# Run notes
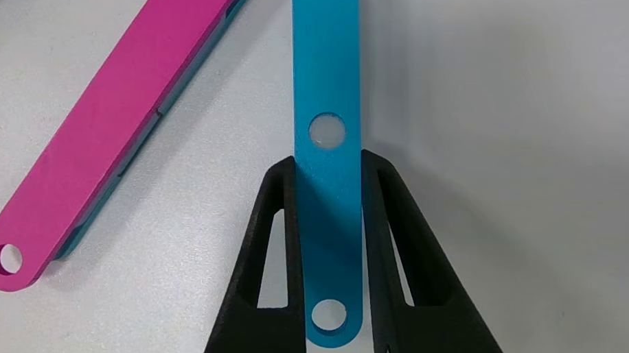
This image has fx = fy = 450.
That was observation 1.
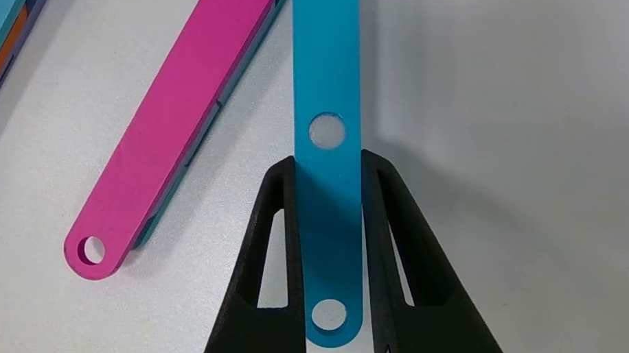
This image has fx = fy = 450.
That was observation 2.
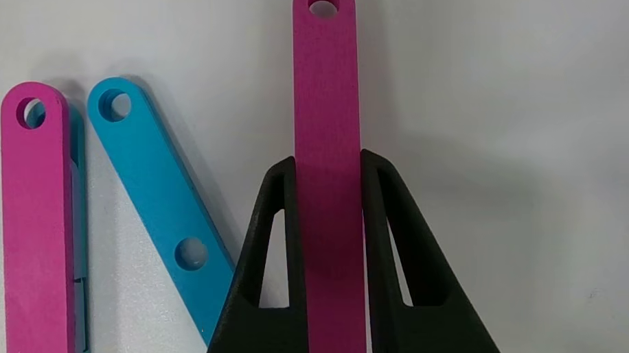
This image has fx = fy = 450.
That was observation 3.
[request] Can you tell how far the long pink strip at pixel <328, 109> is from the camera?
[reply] 12.4 cm
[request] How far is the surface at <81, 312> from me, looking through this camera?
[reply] 13.5 cm
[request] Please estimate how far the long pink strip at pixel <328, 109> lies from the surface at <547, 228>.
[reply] 7.5 cm
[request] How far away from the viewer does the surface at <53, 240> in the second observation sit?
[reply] 15.2 cm
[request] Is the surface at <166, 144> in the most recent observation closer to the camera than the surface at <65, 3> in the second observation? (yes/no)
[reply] Yes
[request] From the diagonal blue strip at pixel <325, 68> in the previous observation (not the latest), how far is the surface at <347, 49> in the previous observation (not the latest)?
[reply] 0.7 cm
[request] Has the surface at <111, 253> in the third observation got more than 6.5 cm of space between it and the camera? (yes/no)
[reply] Yes
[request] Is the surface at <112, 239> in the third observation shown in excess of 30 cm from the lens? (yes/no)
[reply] No
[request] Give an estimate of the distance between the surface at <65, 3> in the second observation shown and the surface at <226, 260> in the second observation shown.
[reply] 10.6 cm
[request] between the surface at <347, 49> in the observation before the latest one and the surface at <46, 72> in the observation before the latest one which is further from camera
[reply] The surface at <46, 72> in the observation before the latest one
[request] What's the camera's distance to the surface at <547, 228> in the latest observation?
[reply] 13.5 cm
